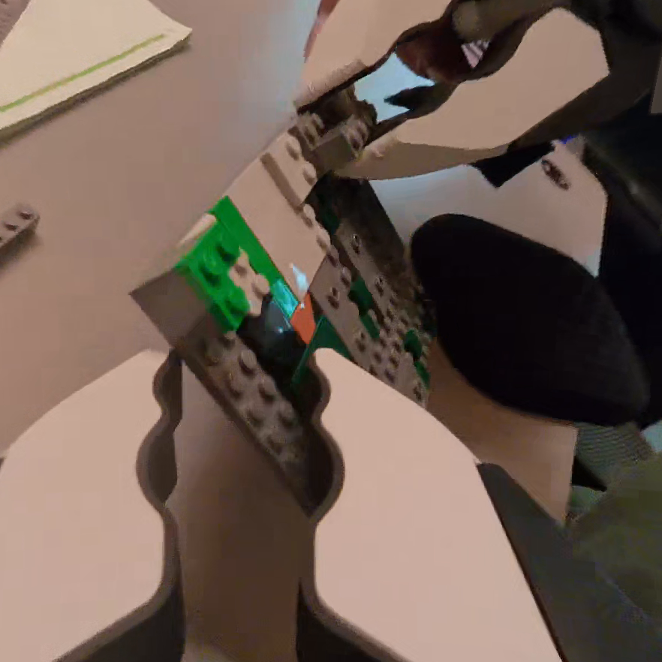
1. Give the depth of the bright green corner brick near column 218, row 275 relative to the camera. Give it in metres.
0.124
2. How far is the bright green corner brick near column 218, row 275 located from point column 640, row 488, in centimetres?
26.0
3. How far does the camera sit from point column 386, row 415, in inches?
4.2
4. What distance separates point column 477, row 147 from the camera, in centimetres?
20.0
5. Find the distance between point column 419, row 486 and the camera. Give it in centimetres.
9.0
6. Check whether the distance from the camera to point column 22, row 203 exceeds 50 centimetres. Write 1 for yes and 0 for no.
0
